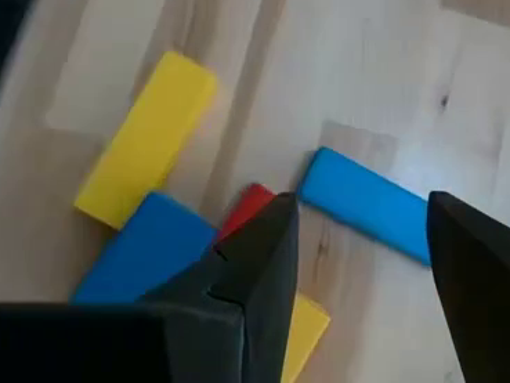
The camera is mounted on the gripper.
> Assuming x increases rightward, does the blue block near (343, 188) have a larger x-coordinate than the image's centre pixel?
yes
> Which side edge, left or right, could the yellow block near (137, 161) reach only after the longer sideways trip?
right
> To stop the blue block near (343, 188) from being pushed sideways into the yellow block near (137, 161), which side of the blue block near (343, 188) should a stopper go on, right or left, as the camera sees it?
left
